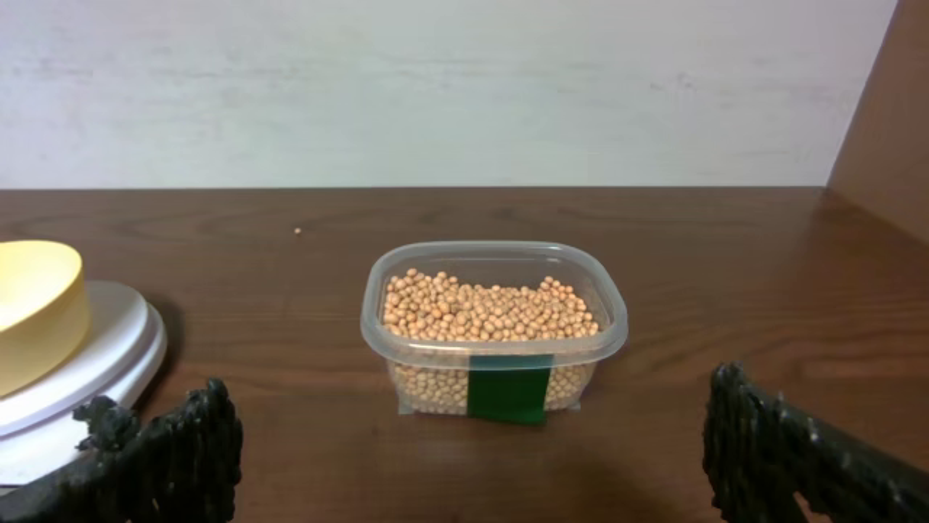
From the viewpoint of someone looking out from the camera, is the pale yellow bowl at [44, 298] on their right or left?
left
Suppose the left side of the image were blacked out. Would the pale yellow bowl at [44, 298] be hidden?
yes
If the image were flipped top to bottom before planning, on which side, right or left, would the white scale at [111, 368] appear?
left
